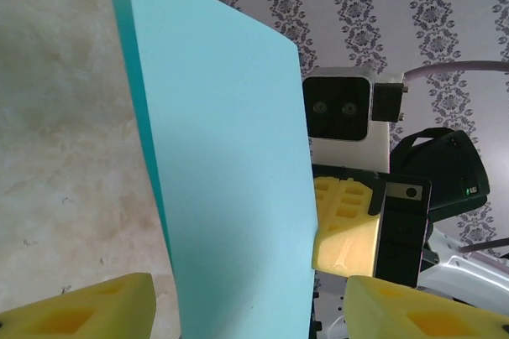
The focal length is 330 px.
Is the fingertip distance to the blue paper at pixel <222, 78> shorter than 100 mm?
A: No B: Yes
B: Yes
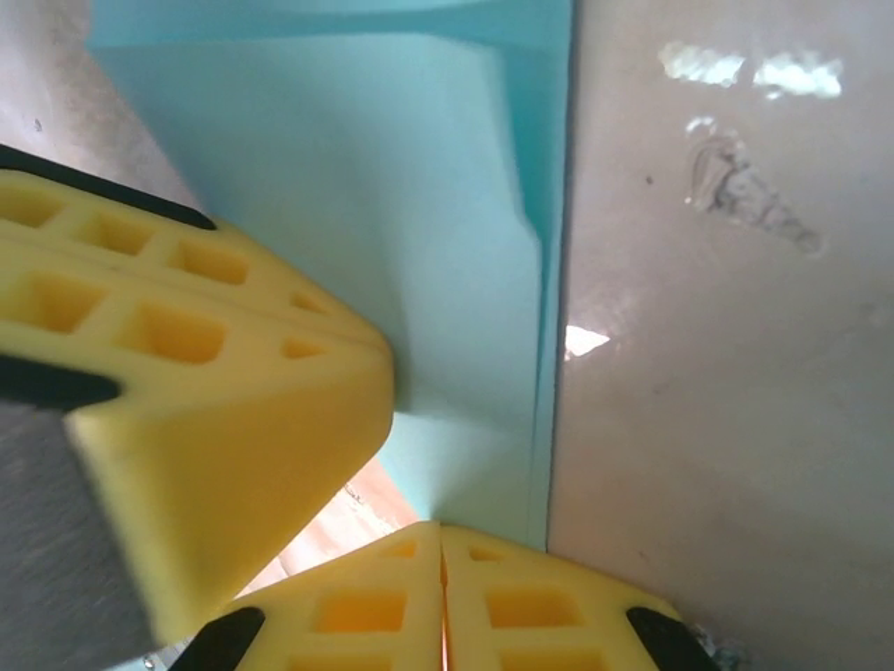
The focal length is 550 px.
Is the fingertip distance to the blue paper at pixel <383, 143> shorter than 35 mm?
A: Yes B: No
B: No
